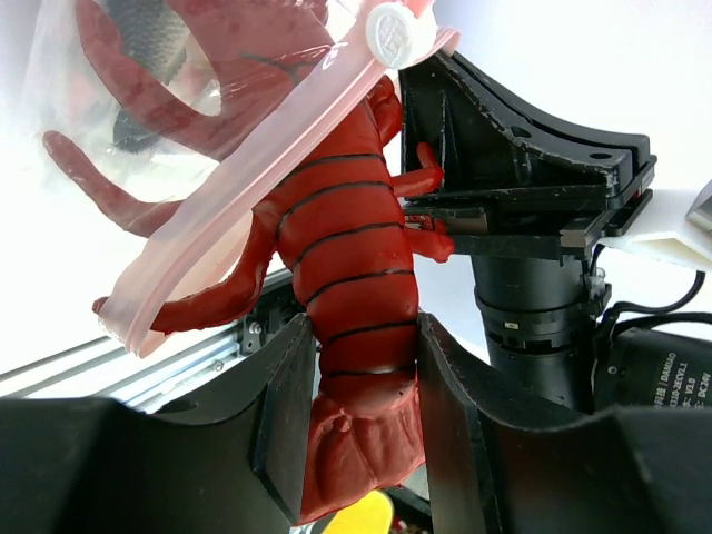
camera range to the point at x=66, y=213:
269 millimetres
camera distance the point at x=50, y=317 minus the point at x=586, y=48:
-299 millimetres
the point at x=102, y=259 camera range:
300 millimetres
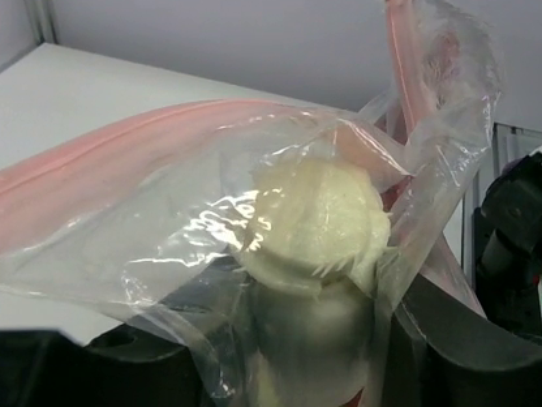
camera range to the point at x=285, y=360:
120 millimetres
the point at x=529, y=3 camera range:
642 millimetres
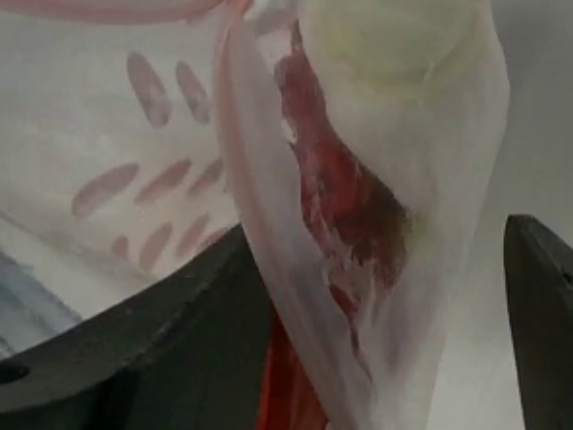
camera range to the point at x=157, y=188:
482 millimetres
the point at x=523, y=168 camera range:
367 millimetres
